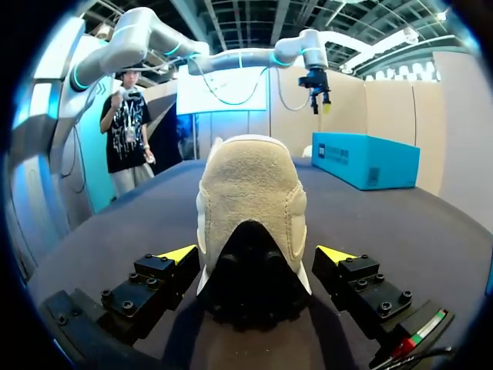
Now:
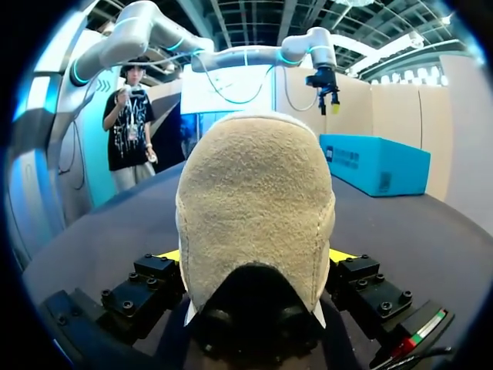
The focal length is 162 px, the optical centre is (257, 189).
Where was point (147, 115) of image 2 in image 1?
[144, 116]
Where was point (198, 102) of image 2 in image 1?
[193, 103]
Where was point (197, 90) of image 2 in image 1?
[192, 91]
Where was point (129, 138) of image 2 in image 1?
[127, 140]
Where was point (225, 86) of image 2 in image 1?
[220, 86]
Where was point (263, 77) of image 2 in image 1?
[258, 77]
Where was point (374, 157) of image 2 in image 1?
[362, 154]
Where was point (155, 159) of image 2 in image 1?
[153, 160]
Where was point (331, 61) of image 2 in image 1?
[322, 62]
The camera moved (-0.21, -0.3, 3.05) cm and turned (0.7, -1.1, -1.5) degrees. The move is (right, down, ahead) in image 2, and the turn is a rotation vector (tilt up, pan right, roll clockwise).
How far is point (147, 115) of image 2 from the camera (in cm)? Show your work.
Same point in image 1: (144, 116)
Lens distortion: too large to triangulate
Depth by eye ≈ 113.0 cm
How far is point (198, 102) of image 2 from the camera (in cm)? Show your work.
Same point in image 1: (193, 103)
Lens distortion: too large to triangulate
Depth by eye ≈ 157.9 cm
